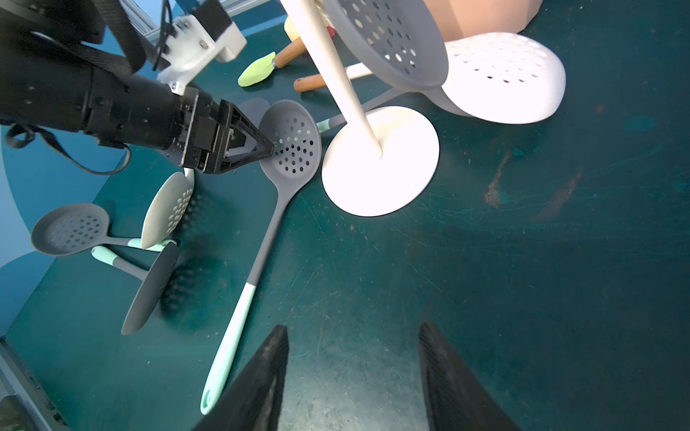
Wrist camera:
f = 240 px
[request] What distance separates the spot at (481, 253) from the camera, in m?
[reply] ~0.203 m.
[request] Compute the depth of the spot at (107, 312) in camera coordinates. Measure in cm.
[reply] ~36.3 cm.
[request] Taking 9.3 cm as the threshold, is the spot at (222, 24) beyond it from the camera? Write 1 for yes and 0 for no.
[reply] 1
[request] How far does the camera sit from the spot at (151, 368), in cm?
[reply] ~28.7 cm.
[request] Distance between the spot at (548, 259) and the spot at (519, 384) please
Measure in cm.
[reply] ~8.5 cm.
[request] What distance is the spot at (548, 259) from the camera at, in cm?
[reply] ~18.3 cm.
